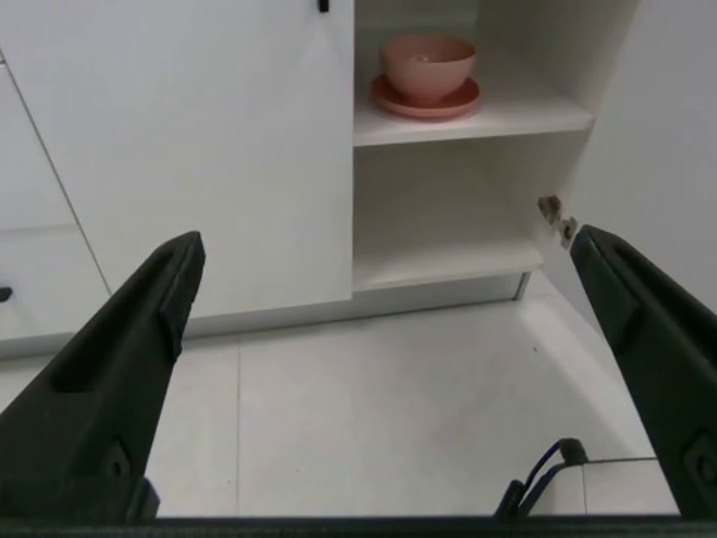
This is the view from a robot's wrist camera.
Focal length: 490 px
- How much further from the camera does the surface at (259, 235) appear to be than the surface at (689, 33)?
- By about 170 mm.
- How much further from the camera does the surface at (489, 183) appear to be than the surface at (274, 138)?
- By about 423 mm.
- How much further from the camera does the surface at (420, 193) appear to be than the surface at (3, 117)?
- By about 470 mm.
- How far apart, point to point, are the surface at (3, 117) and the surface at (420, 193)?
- Around 727 mm, point to point.
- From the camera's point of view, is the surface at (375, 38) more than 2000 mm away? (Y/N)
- N
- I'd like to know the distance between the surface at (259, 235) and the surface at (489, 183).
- That's roughly 565 mm.
